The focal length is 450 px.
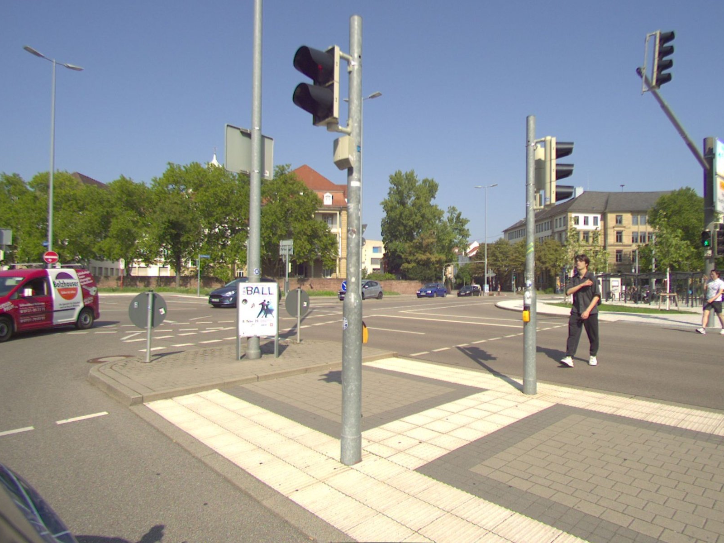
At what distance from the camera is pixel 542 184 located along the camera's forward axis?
19.1 feet

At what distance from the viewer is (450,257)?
79.2 meters

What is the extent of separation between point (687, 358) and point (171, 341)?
11073 mm

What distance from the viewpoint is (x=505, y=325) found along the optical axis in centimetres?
1397

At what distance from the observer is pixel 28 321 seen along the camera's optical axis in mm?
11708

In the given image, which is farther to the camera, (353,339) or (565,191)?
(353,339)

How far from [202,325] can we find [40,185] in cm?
7140

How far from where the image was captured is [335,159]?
3587 mm

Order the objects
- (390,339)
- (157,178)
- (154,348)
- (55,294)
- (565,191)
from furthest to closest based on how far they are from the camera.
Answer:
1. (157,178)
2. (55,294)
3. (390,339)
4. (154,348)
5. (565,191)

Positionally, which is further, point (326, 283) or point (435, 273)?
point (435, 273)

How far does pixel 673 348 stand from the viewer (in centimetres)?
921

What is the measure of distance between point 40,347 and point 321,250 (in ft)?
196

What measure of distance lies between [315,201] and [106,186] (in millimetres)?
34893

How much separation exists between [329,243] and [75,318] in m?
56.9

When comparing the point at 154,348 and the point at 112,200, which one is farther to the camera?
the point at 112,200

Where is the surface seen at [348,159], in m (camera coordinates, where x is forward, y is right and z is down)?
(3.50, -0.10, -0.85)

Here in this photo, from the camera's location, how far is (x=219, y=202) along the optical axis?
7366 centimetres

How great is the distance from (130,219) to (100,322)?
59204mm

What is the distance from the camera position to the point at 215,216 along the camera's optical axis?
71.1 meters

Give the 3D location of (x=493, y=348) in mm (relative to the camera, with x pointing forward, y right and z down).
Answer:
(9451, 2791, 1582)

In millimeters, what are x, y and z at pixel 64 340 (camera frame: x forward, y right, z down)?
(11566, -7367, 1669)

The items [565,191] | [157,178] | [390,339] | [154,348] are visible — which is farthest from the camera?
[157,178]

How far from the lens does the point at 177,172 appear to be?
6760 cm
